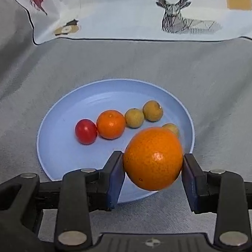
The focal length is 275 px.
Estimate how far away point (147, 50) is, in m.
0.50
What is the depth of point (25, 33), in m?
0.49
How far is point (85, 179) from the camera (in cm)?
9.6
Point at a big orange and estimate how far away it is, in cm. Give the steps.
Position in the image: (153, 158)
Edges: (142, 130), (164, 188)
Size in pixels = sqrt((164 - 142)^2 + (188 - 130)^2) = 62 px
Real size: about 3.1 cm
Distance = focal length * real size / size in pixels = 275 * 3.1 / 62 = 13.8 cm
